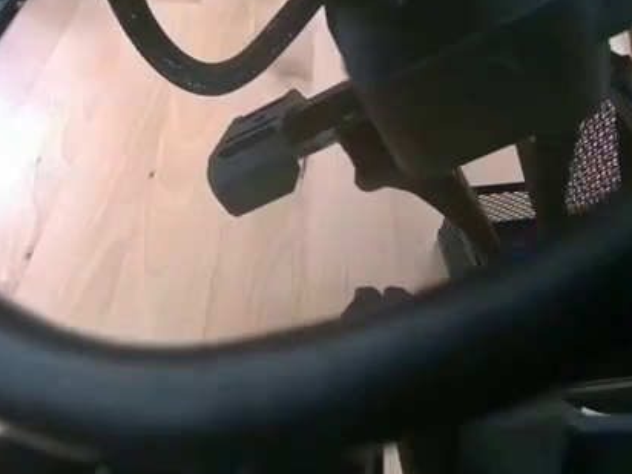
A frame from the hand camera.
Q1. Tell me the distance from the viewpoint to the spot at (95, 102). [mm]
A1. about 329 mm

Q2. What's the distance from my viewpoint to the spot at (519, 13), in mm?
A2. about 88 mm

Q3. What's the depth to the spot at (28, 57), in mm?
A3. about 360 mm

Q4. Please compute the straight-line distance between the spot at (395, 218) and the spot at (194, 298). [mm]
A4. about 112 mm

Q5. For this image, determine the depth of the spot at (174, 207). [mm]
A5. about 275 mm

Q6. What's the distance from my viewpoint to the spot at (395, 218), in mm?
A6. about 268 mm

